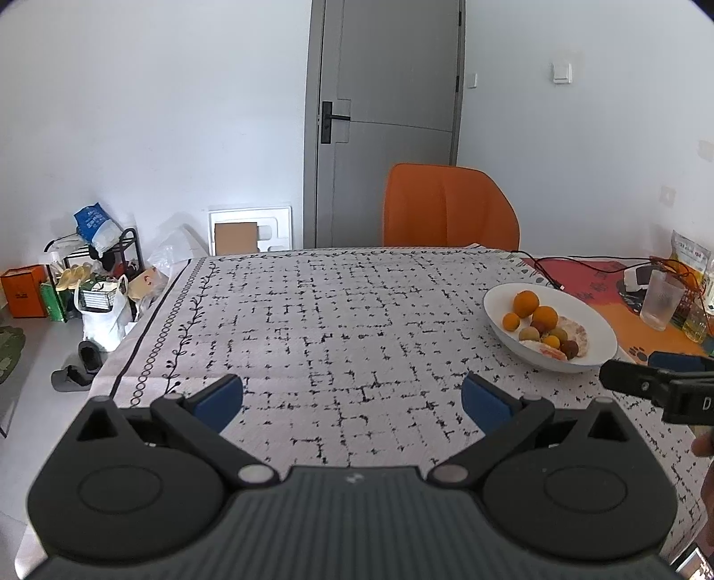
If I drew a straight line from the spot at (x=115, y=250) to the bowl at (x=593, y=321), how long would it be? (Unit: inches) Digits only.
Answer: 78.7
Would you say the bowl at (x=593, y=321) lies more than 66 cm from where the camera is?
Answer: nope
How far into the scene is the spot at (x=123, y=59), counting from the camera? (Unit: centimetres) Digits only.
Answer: 110.2
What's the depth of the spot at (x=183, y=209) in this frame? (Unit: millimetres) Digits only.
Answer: 1619
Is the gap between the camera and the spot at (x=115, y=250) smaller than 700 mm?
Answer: nope
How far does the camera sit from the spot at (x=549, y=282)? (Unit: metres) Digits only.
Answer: 0.544
